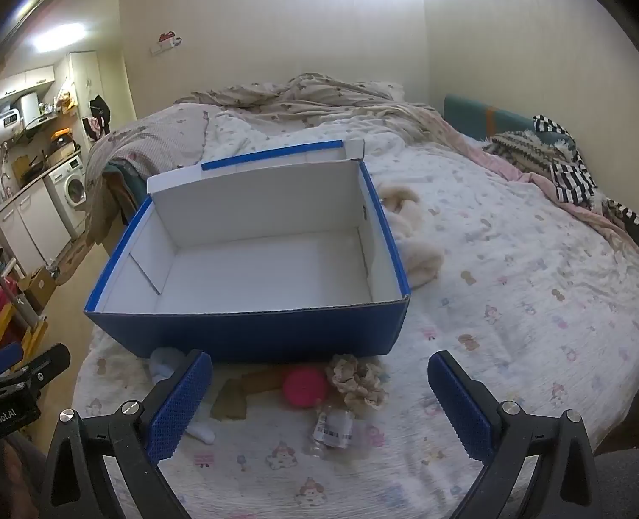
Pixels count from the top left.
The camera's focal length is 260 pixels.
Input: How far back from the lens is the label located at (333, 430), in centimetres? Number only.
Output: 20.7
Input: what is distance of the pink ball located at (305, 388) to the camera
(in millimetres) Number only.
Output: 233
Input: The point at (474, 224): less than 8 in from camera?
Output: Nope.
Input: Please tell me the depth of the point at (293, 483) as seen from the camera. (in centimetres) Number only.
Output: 17.1
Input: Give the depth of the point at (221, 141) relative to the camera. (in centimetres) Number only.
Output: 90.7
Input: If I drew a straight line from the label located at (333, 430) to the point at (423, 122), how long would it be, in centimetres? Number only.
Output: 114.8
